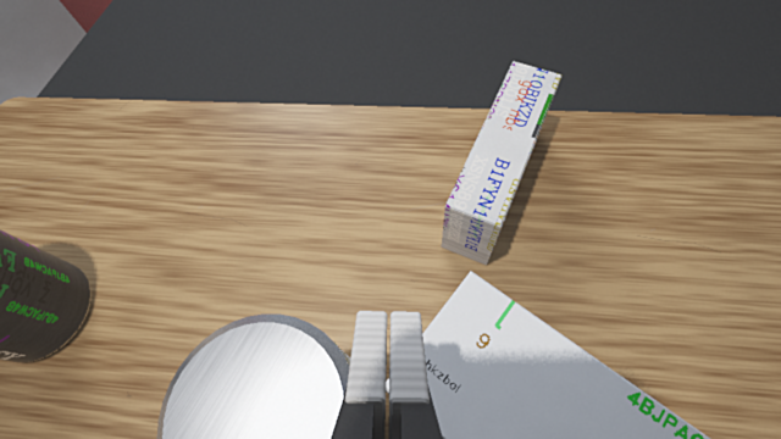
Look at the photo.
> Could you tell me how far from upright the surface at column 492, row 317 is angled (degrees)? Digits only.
90
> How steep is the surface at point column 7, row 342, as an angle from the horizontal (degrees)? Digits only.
90
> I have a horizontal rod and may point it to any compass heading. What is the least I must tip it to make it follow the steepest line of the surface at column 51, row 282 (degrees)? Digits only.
90
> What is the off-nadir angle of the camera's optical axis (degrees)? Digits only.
26
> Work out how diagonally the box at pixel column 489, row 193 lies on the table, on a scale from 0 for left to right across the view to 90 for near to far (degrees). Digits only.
65
